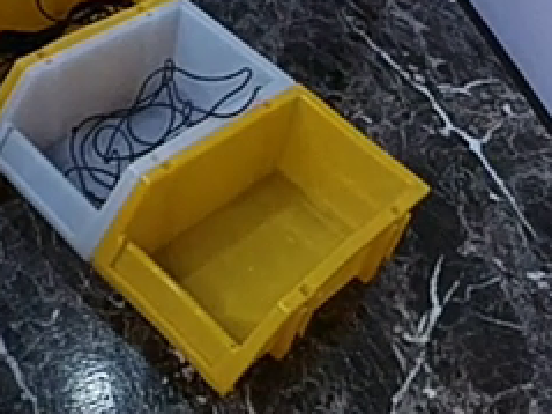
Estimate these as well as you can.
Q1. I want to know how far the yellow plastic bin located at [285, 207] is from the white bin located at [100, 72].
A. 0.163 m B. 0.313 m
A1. A

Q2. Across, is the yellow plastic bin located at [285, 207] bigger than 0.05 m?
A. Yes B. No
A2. A

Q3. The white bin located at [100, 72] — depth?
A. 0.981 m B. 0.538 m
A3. B

